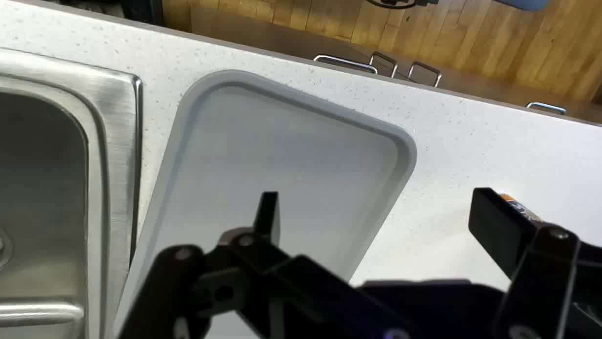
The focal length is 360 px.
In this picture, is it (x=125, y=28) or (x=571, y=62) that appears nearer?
(x=125, y=28)

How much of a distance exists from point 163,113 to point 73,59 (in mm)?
86

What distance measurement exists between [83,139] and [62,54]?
8.4cm

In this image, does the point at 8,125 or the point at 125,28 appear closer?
the point at 125,28

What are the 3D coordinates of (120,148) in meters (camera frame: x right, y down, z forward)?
(-0.181, -0.021, 0.364)

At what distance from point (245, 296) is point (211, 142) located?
29.0cm

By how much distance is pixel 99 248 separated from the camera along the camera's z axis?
416 millimetres

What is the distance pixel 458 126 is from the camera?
47.1 centimetres

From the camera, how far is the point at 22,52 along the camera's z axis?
1.009 feet

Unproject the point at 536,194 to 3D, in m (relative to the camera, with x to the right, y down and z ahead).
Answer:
(0.386, 0.040, 0.579)

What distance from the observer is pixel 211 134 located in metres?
0.38

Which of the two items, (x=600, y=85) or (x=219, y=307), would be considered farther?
(x=600, y=85)

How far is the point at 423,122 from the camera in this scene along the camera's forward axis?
1.485 feet

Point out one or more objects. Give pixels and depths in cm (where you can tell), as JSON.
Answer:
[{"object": "can", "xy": [520, 206]}, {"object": "tray", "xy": [295, 138], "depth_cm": 41.5}]

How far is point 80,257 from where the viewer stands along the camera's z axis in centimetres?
43.0

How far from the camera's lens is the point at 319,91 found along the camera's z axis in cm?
39.5

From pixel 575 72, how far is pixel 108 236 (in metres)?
2.03

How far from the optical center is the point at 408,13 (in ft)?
4.28
